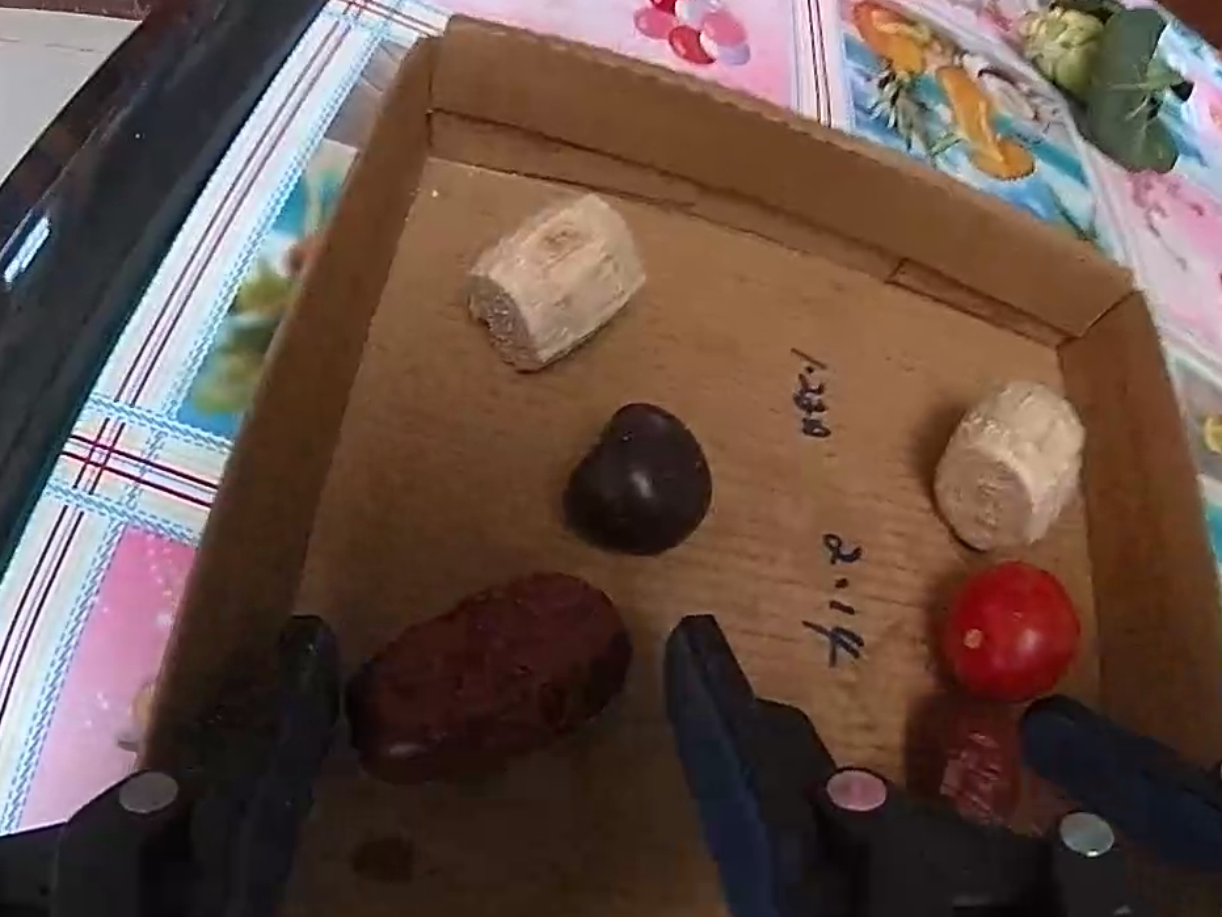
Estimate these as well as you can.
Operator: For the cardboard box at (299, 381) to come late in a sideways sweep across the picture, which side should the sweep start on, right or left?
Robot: Right
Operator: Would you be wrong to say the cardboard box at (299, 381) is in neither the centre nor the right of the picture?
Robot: No
